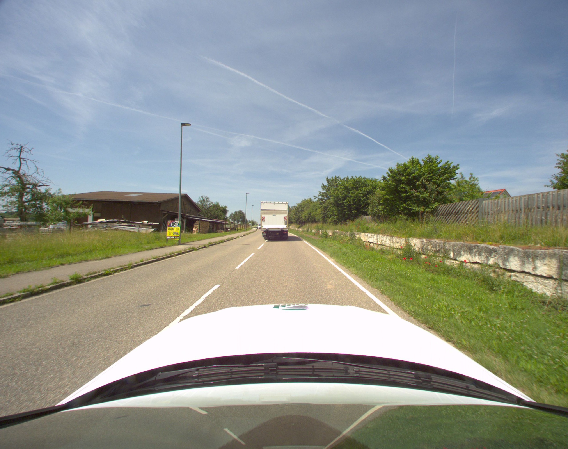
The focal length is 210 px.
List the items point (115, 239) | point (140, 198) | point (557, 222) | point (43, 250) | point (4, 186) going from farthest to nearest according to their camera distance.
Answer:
point (140, 198) → point (4, 186) → point (115, 239) → point (43, 250) → point (557, 222)

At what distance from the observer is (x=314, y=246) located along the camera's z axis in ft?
47.2

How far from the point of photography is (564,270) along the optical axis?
395 cm

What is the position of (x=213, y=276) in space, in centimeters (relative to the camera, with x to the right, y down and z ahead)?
(-220, 156, 629)

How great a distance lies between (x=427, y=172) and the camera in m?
11.4

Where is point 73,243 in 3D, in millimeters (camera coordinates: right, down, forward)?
(-8756, 824, 8659)

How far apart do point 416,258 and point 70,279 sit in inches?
420

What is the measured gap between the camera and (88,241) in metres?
9.75

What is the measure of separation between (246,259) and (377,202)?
11.2m

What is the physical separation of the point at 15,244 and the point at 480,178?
97.3ft

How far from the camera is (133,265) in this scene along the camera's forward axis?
7626 mm

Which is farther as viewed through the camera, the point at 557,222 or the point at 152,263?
the point at 152,263

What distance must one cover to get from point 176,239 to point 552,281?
18789 millimetres

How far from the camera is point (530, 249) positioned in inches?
178

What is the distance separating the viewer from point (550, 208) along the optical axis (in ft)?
19.9

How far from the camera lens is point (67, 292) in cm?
484

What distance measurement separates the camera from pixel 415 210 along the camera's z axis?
444 inches

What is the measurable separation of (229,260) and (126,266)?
351 cm

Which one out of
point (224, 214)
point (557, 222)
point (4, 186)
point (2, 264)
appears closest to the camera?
point (557, 222)

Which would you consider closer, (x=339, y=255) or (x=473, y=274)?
(x=473, y=274)

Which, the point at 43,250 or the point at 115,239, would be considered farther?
the point at 115,239

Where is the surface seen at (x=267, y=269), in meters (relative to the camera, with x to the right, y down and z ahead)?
(-0.71, 1.58, 7.40)

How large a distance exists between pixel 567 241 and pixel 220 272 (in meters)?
8.39
